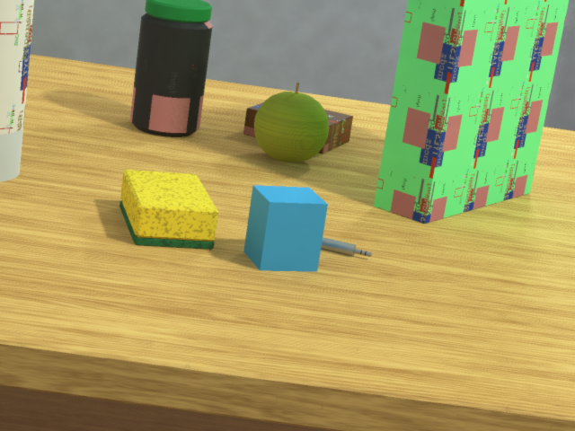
<question>What's the distance to the block at pixel <285, 228> from the camera position?
a. 11.9 inches
b. 6.6 inches
c. 39.0 inches
d. 21.5 inches</question>
<answer>c</answer>
<question>Give the depth of the plug at pixel <342, 248> relative to the camera.
a. 41.4 inches
b. 24.6 inches</question>
<answer>a</answer>
<question>Quick one: depth of the jar at pixel <172, 67>?
a. 110.8 inches
b. 51.0 inches</question>
<answer>b</answer>
<question>Which one is less deep in the scene, the spot at <92, 109> or the sponge at pixel <168, 210>?
a. the sponge at pixel <168, 210>
b. the spot at <92, 109></question>
<answer>a</answer>
<question>How far is the jar at pixel <172, 67> to the plug at pixel <342, 248>?
a. 6.9 inches
b. 2.0 inches
c. 13.0 inches
d. 3.7 inches</question>
<answer>c</answer>
<question>Is the spot at <30, 11> or the spot at <215, 37> the nearer one?
a. the spot at <215, 37>
b. the spot at <30, 11></question>
<answer>b</answer>
<question>please estimate depth for the spot at <219, 174>
a. 24.1 inches
b. 12.1 inches
c. 95.9 inches
d. 48.1 inches</question>
<answer>d</answer>
